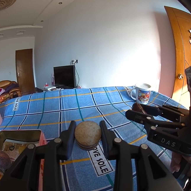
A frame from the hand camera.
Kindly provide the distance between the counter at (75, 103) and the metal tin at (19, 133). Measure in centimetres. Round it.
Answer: Approximately 27 centimetres.
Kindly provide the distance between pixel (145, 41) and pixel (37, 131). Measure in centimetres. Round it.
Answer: Approximately 132 centimetres.
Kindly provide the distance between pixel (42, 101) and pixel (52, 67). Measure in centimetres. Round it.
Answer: Approximately 239 centimetres.
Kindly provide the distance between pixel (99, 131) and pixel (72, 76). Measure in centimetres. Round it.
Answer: Approximately 162 centimetres.
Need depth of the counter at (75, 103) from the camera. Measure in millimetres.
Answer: Approximately 391 millimetres.
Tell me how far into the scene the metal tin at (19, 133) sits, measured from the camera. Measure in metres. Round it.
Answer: Approximately 0.15 metres.
